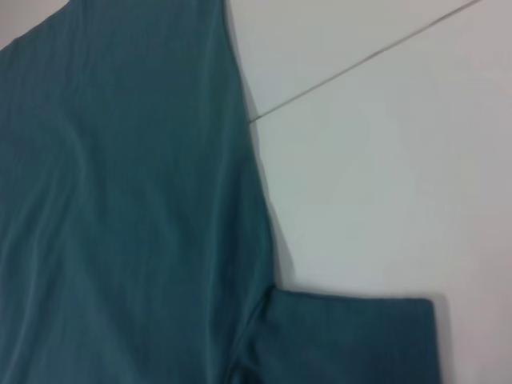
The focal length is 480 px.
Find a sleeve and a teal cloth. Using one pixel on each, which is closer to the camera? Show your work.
Sleeve: at (301, 339), depth ≈ 23.4 cm
Teal cloth: at (138, 254), depth ≈ 31.3 cm
Compare the depths: 23.4 < 31.3
Closer: sleeve
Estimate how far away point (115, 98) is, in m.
0.412
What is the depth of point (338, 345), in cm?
22.5
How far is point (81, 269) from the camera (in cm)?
33.1
